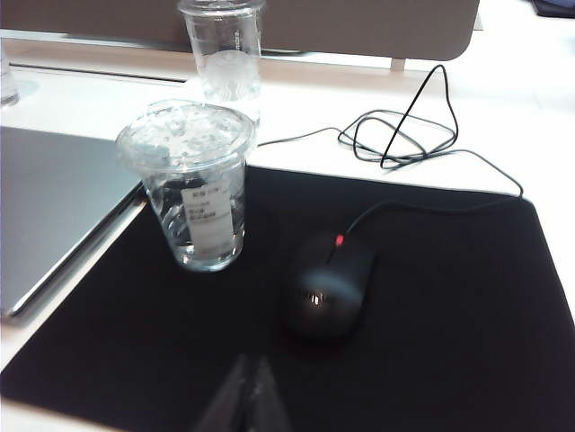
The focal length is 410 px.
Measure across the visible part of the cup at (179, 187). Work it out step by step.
Physical size ~ 11.7 cm
Edges: (173, 252), (189, 101)
Size in the image = sqrt((189 - 173)**2 + (252 - 101)**2) = 152 px
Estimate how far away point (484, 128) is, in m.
0.515
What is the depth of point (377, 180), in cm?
42.3
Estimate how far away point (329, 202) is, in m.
0.394
